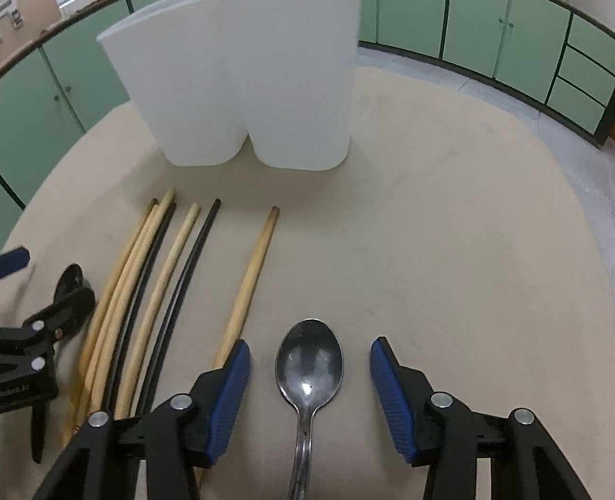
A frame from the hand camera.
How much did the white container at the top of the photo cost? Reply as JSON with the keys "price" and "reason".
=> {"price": null, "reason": "The photo can't show what the container cost."}
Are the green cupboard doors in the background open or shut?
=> The green cupboard doors are shut.
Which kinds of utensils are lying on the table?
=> Spoons and chopsticks
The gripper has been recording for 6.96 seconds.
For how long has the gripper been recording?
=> 6.96 seconds
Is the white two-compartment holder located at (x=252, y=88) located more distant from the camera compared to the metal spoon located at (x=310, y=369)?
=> Yes.
